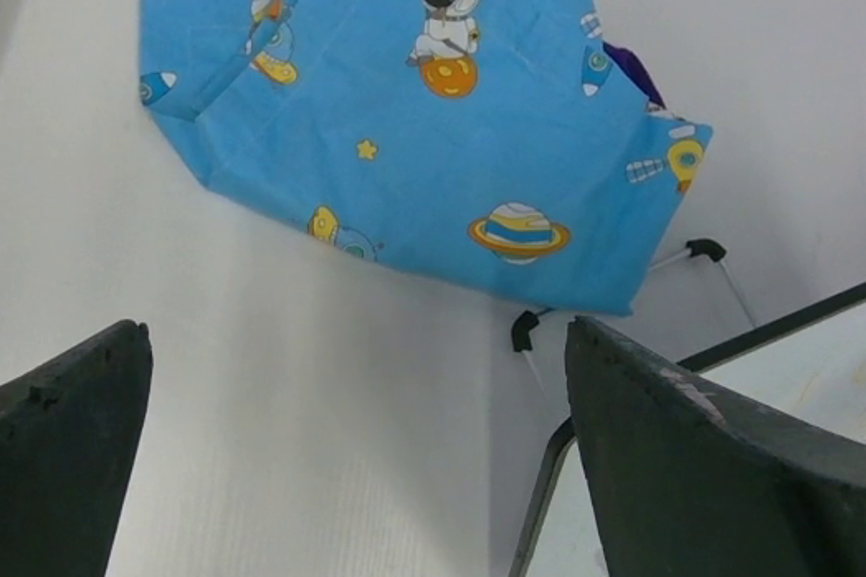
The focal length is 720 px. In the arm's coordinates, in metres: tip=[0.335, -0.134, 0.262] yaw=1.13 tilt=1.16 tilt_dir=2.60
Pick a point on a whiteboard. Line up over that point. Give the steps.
Whiteboard: at (851, 364)
Going straight down, the gripper lands at: (256, 401)
Gap right in the image ≈ 0.236 m
Gap up in the image ≈ 0.008 m
Image right, in the arm's axes = (cos(yaw), sin(yaw)) = (cos(1.13), sin(1.13)) = (0.427, 0.904)
Image up, in the arm's axes = (-sin(yaw), cos(yaw)) = (-0.904, 0.427)
Move = gap right * image right + gap up * image up = 0.236 * (0.427, 0.904) + 0.008 * (-0.904, 0.427) = (0.094, 0.217) m
Goal = tip + move = (0.335, -0.134) + (0.094, 0.217) = (0.429, 0.083) m
Length of the move = sqrt(0.094^2 + 0.217^2) = 0.236 m
Lined up to begin with (within 0.02 m)? 0.236 >= 0.02, so no
